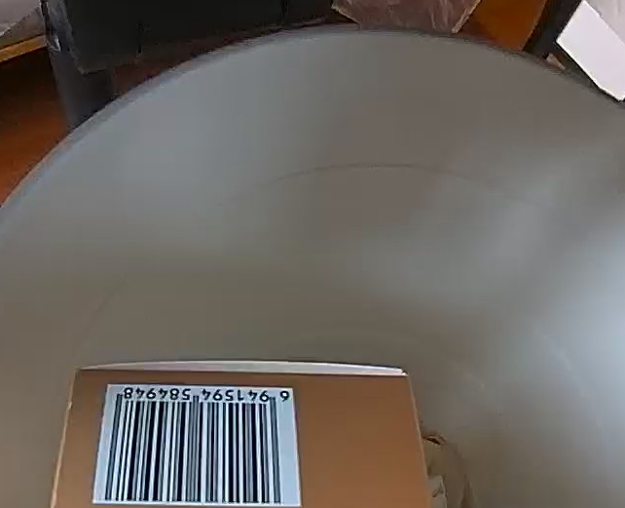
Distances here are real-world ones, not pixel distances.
From the spot at (297, 442) to the spot at (475, 162) it is 14.7 cm.
The range from the camera to the spot at (297, 442) is 8.1 cm.
The spot at (142, 42) has a depth from the camera of 14.1 cm.
The spot at (421, 30) lies at a distance from the spot at (193, 37) of about 6.6 cm.
Of the spot at (25, 94) and the spot at (421, 30), the camera is closer to the spot at (421, 30).
From where the picture was taken, the spot at (475, 162) is about 20.1 cm away.
The depth of the spot at (351, 433) is 8.3 cm.
The z-distance from the camera to the spot at (193, 37) is 14.7 cm.
